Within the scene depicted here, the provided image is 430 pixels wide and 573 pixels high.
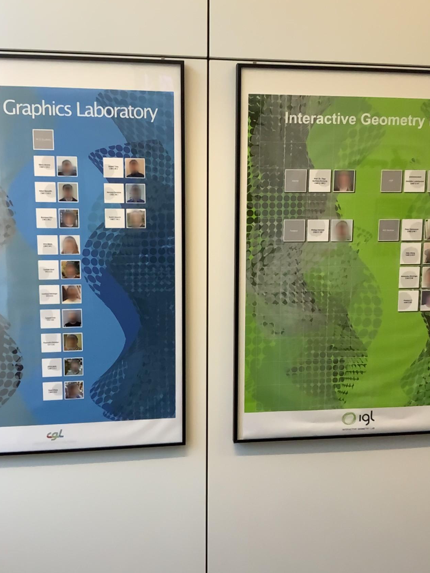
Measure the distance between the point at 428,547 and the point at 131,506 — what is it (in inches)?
45.9

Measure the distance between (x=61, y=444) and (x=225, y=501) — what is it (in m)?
0.62

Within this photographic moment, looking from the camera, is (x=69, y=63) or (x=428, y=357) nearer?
(x=69, y=63)

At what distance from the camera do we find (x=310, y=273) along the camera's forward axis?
1.89 metres

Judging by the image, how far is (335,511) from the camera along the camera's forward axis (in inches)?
82.0

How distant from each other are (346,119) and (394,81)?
8.5 inches

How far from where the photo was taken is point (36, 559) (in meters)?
1.97

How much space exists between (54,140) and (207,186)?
0.51 m

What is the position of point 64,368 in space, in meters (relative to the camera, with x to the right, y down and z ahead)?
(-0.50, 0.27, 1.84)

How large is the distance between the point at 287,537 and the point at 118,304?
109cm

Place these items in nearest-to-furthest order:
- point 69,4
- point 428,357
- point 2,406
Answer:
point 69,4, point 2,406, point 428,357

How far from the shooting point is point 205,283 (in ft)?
6.16

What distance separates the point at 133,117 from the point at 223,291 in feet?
2.13

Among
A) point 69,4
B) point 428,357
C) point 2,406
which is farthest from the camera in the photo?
point 428,357

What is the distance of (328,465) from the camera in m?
2.05

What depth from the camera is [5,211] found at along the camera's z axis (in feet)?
5.72

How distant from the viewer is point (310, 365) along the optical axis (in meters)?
1.95

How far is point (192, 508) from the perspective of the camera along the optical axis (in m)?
2.01

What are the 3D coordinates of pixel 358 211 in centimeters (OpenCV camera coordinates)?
(50, -26, 188)

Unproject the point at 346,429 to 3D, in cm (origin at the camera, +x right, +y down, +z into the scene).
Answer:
(48, 52, 200)

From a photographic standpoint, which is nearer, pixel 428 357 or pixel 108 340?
pixel 108 340

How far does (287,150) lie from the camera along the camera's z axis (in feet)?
5.95

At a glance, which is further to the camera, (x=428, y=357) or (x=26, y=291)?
(x=428, y=357)
